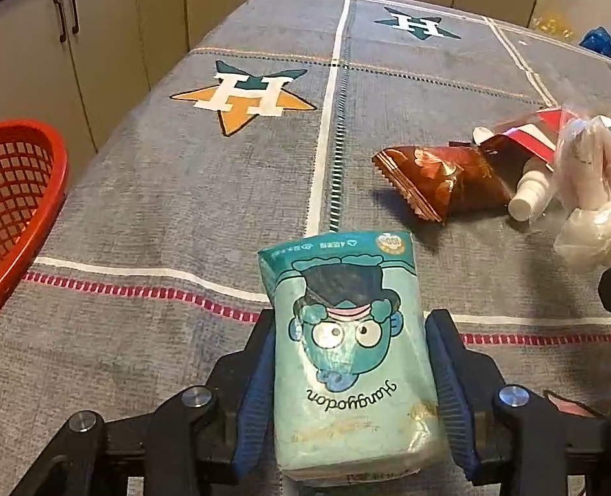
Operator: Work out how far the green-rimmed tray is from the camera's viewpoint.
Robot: Not in the image
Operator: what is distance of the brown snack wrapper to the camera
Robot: 17.4 cm
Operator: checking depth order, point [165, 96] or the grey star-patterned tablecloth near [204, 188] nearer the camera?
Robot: The grey star-patterned tablecloth near [204, 188]
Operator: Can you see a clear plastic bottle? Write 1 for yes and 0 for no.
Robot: 0
